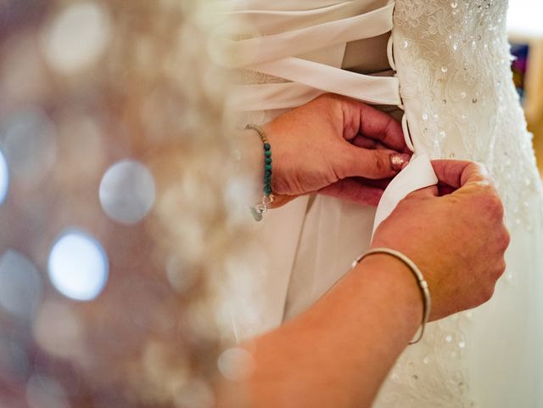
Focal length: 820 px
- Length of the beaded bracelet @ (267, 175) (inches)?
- 2.6 in
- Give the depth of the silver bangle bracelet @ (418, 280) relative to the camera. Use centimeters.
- 43.5 cm
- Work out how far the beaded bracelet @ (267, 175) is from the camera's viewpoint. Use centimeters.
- 56.6 cm
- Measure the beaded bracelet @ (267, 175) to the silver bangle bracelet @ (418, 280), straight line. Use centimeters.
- 16.5 cm
